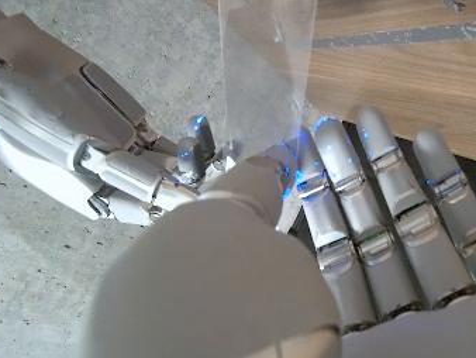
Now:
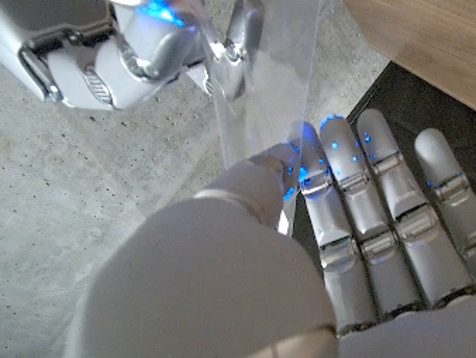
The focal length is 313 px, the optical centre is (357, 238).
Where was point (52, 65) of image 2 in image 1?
moved
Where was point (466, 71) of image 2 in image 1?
[413, 117]
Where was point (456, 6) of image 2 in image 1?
[391, 69]
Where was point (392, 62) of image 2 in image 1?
[344, 122]
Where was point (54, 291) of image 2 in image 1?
out of view
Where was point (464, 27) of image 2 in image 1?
[401, 84]
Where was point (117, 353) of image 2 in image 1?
on the gripper
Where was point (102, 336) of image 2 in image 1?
on the gripper
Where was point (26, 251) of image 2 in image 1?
out of view
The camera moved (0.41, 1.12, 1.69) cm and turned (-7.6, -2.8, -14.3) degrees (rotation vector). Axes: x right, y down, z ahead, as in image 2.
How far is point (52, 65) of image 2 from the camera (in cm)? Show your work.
Match in image 1: it moved, so can't triangulate
Estimated depth: about 13.3 cm
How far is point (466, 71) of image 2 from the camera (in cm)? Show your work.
Match in image 1: (413, 117)
Lens distortion: small, but non-square pixels can throw off triangulation
Estimated depth: about 48.5 cm
